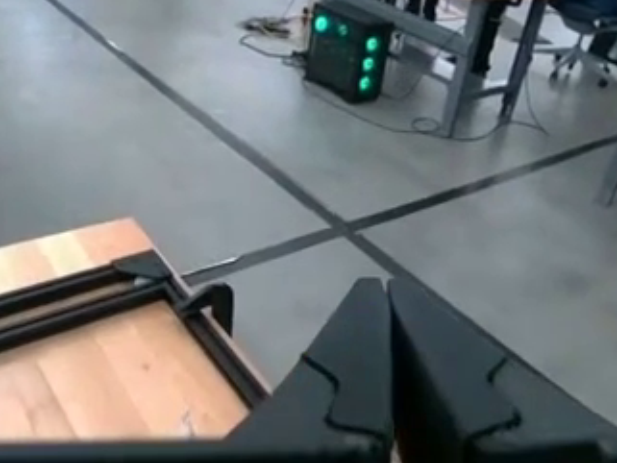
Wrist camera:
1. Which is farther away in this picture, the surface at (544, 62) or the surface at (104, 133)?
surface at (544, 62)
2. Distance from the surface at (218, 381) to the surface at (544, 62) (feet)? A rough figure will do.
16
3. Need the closer of the surface at (218, 381) and the surface at (573, 33) to the camera.
surface at (218, 381)
4. Check whether the distance from the camera to the surface at (418, 194) is below 20 ft.
yes
5. How far does the camera sit from the surface at (583, 118) (feet)? A rough figure will do.
13
6. Depth to the surface at (270, 175), please. [feet] A rough figure will do.
9
7. If I drew a straight line from the surface at (270, 175) to the surface at (573, 33), how long would it be (feet)? A rough figure will do.
11
